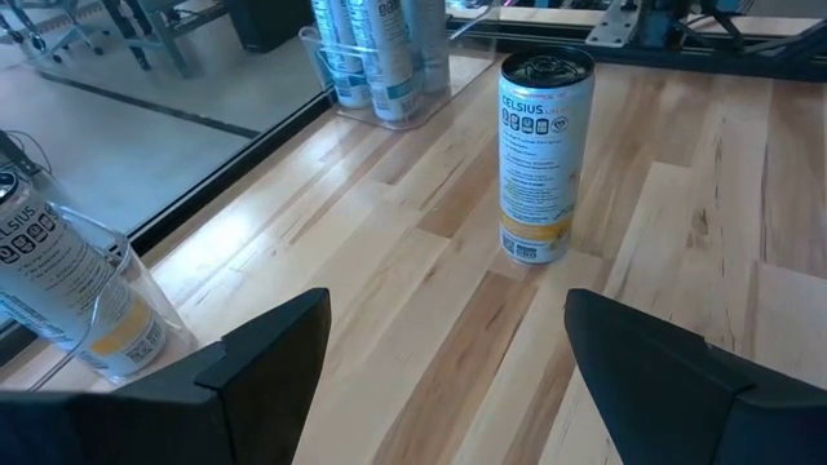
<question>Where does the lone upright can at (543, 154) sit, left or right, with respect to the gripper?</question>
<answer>Right</answer>
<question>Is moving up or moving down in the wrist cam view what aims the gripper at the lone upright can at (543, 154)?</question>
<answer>Up</answer>
